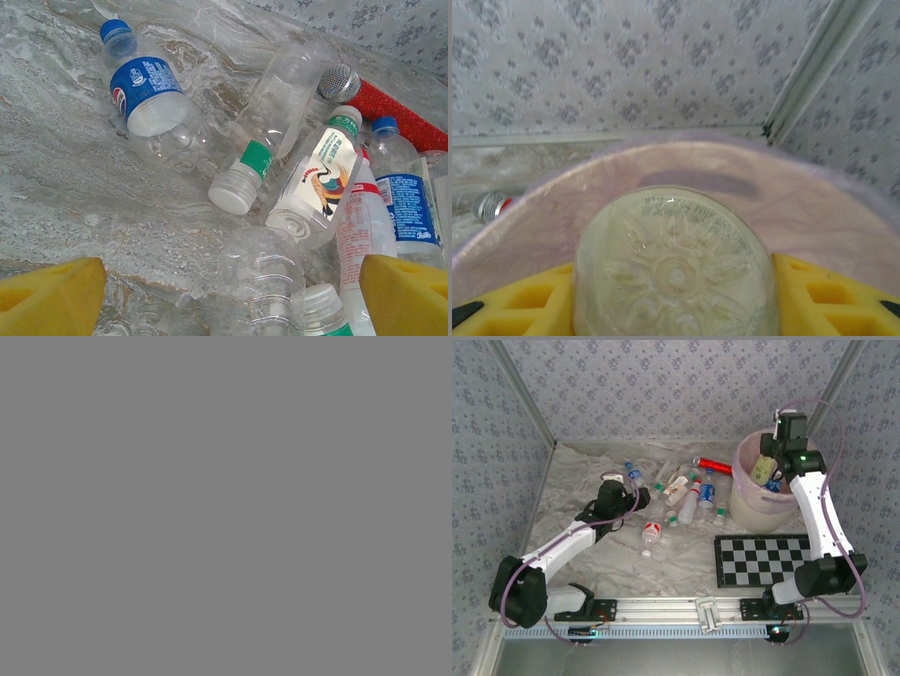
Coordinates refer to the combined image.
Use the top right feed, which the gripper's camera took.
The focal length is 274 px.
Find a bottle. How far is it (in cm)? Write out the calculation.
Pixel: (674, 266)
Edge pixels: (576, 261), (770, 261)
Size in pixels = 770 - 576 = 194 px
Actual size ~ 5.7 cm
Distance = focal length * actual size / size in pixels = 274 * 5.7 / 194 = 8.1 cm
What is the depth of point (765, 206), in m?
0.20
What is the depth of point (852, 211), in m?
0.17
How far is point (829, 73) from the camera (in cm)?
45.2
